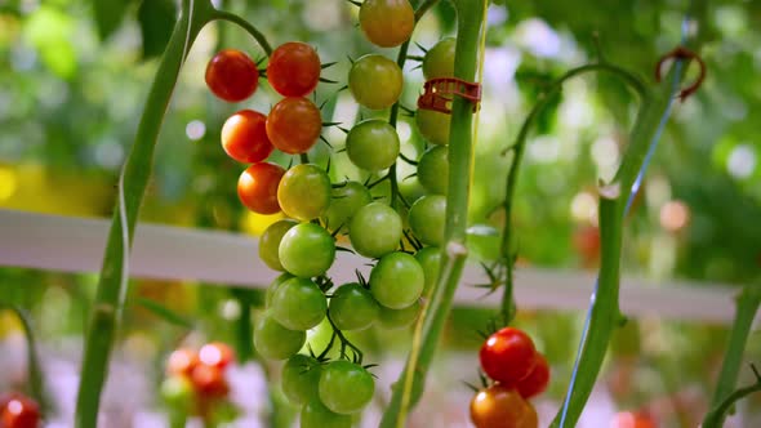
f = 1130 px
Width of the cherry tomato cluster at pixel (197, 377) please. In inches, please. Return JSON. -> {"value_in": 2.5}
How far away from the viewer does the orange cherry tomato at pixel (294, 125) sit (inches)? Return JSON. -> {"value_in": 20.3}
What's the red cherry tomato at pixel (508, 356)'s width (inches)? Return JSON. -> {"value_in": 1.1}
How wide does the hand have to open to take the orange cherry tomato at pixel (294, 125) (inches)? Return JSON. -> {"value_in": 1.0}
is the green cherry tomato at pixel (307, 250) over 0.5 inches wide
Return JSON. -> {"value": true}
